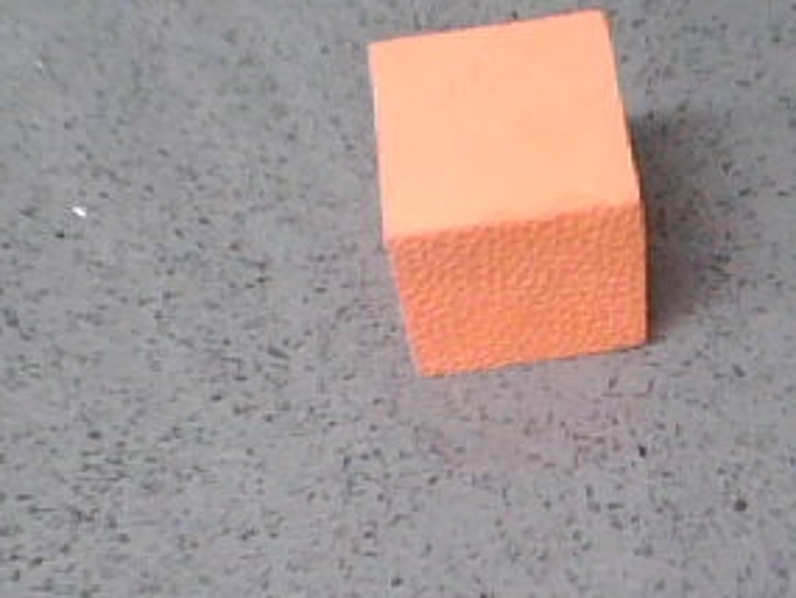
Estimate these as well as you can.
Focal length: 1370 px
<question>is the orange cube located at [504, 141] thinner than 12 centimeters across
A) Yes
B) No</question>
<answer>A)</answer>
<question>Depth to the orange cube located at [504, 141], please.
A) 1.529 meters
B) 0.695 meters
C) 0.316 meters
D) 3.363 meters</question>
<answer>C)</answer>
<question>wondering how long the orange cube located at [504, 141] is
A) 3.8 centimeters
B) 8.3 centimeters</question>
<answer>B)</answer>
